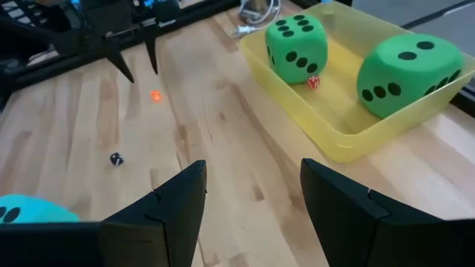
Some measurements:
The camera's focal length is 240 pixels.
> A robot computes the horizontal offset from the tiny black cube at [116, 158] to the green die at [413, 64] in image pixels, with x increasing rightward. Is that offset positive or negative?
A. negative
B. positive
B.
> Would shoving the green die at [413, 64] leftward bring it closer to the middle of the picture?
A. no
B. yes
B.
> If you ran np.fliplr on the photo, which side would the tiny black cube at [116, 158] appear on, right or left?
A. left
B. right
B.
